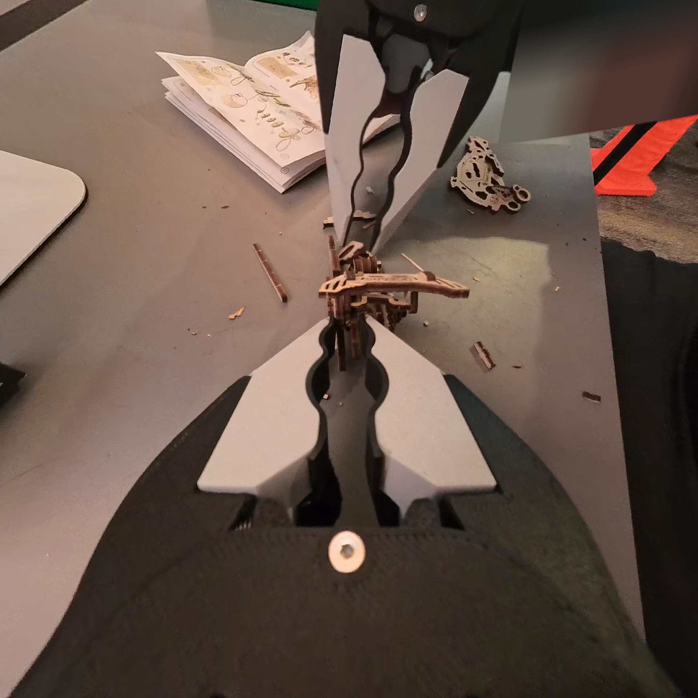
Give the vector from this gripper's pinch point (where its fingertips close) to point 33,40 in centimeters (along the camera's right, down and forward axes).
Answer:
(-31.0, -28.8, 13.7)

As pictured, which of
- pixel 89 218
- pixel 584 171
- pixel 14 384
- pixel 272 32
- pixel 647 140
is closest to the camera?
pixel 14 384

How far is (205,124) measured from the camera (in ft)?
0.83

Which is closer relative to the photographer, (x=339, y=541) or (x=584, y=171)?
(x=339, y=541)

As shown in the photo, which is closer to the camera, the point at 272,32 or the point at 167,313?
the point at 167,313

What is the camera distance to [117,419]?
156 mm

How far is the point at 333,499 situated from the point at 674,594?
175 millimetres

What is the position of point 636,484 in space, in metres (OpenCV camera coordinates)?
(0.163, 0.077, 0.166)

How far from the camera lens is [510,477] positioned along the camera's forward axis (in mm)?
65

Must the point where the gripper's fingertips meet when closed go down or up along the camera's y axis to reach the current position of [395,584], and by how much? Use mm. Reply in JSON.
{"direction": "down", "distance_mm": 52}

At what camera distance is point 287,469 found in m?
0.07

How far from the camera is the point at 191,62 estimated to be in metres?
0.26

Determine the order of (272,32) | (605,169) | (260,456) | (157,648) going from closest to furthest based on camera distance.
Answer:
(157,648)
(260,456)
(272,32)
(605,169)

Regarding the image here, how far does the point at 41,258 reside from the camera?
0.628 feet

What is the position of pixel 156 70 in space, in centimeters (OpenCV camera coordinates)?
(-18.9, -27.2, 28.7)

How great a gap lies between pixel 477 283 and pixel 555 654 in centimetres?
20.8

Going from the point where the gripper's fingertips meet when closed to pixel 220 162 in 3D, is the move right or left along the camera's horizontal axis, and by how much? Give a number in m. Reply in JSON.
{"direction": "left", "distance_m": 0.106}

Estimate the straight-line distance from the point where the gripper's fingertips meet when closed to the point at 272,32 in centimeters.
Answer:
40.1

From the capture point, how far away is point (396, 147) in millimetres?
270

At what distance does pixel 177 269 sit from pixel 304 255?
86 mm

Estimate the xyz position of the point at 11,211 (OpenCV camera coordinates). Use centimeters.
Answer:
(-23.1, -9.4, 20.0)

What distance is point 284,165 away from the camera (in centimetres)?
21.8

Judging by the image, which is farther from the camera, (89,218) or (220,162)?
(220,162)

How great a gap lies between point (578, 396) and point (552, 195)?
7.39 inches

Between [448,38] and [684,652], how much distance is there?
0.31 metres

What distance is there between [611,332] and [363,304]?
0.19m

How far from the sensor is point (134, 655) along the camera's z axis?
39 millimetres
